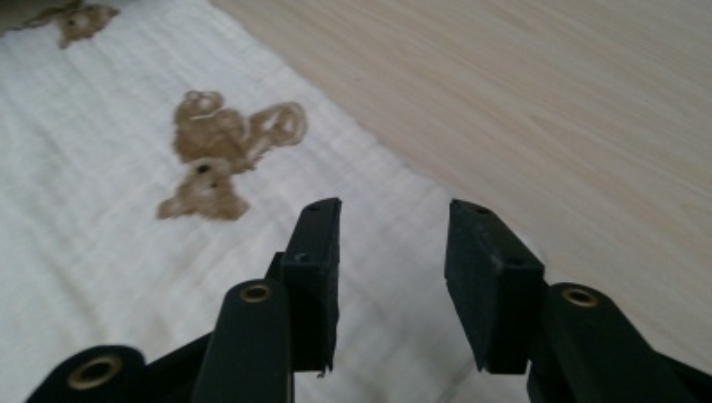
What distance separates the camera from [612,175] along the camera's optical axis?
0.173 metres

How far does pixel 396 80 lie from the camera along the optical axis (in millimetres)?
203

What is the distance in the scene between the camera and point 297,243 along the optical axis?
3.07 inches

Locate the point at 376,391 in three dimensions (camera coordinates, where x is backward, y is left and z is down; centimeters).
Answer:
(-13.3, -0.7, 6.5)

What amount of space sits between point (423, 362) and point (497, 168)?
9.1 centimetres

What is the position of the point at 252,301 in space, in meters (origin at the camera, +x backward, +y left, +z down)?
(-0.066, 0.018, 0.017)

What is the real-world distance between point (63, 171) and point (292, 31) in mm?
137

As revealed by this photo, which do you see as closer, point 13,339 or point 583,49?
point 13,339

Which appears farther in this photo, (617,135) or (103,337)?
(617,135)

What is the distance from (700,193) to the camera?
16.8 cm

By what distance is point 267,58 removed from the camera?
213mm

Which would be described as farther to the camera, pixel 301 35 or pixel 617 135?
pixel 301 35

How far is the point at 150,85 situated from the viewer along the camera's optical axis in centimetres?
20.5

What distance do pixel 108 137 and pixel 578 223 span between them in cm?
21.8

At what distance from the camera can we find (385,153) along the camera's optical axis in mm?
181

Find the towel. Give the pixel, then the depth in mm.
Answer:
(85,186), 176 mm

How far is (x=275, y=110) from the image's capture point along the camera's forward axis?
0.195 meters

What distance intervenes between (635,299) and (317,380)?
122 millimetres
